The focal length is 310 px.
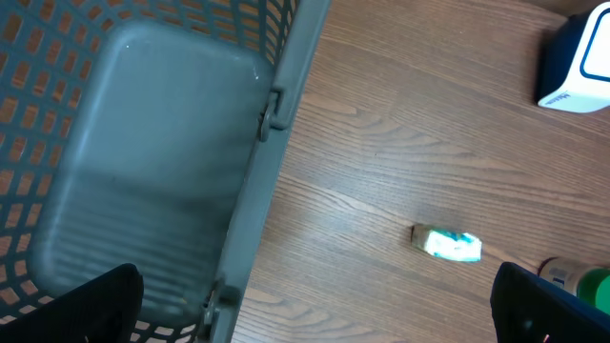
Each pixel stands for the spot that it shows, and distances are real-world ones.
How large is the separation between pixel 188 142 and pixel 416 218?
33.0 cm

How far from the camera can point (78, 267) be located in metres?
0.380

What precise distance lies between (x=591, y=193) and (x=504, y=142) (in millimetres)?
156

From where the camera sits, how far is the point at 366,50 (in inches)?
17.92

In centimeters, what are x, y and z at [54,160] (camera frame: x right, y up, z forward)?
(-30.2, 1.5, 36.7)

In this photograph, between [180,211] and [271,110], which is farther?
[180,211]

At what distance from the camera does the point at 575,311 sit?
0.064m

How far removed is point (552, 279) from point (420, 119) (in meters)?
0.285

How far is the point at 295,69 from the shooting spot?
15.4cm

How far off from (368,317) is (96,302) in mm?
420

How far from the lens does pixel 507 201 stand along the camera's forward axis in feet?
1.491

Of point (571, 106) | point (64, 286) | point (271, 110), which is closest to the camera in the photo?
point (271, 110)

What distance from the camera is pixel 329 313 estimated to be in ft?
1.397

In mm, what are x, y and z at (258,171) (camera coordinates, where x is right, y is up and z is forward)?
(-24, 0, 156)

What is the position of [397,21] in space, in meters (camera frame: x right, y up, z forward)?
(0.137, 0.227, 0.462)

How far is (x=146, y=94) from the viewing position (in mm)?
401

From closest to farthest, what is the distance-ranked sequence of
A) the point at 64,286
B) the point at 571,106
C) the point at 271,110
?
1. the point at 271,110
2. the point at 64,286
3. the point at 571,106

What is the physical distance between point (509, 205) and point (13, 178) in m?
0.624

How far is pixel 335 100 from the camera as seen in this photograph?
447 millimetres

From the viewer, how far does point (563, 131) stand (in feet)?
1.536

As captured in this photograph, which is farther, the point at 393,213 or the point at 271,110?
the point at 393,213

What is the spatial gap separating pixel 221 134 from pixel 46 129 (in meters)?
0.191
